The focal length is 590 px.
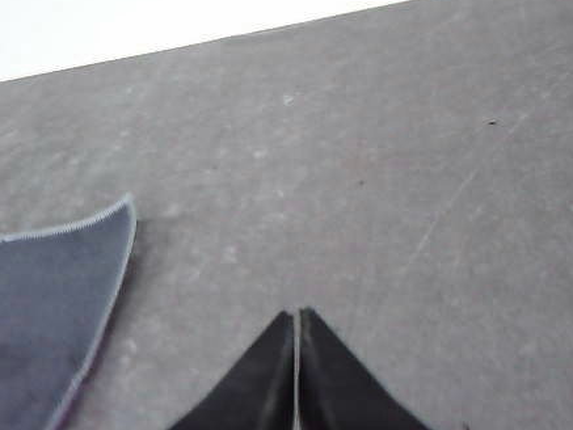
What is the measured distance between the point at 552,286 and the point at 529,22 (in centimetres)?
34.2

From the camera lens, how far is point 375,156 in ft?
1.49

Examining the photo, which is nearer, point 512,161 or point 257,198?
point 512,161

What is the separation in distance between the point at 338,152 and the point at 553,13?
278mm

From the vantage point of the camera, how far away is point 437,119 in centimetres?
47.0

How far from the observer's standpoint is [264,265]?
0.39m

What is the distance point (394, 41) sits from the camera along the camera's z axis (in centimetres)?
60.3

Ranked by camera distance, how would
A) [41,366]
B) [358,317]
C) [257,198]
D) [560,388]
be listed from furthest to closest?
[257,198] > [41,366] > [358,317] > [560,388]

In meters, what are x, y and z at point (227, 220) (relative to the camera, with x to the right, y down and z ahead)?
(-0.043, 0.004, 0.436)

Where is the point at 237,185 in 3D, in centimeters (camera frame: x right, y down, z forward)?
(-3.8, -2.3, 46.8)

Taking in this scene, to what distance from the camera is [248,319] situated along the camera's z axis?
0.36 meters

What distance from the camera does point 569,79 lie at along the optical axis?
0.47m

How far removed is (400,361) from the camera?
0.31m

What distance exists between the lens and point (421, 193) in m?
0.41

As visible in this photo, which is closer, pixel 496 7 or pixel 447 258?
pixel 447 258

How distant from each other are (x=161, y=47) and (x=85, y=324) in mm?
463

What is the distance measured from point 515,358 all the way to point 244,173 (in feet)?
0.85

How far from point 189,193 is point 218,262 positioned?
0.10 meters

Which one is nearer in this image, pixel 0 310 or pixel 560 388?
pixel 560 388

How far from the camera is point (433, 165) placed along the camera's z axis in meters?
0.43

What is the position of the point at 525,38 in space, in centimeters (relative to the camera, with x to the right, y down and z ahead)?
(22.0, -16.3, 54.1)

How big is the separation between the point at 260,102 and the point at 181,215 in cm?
16.6

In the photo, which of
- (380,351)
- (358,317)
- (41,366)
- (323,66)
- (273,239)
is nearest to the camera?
(380,351)
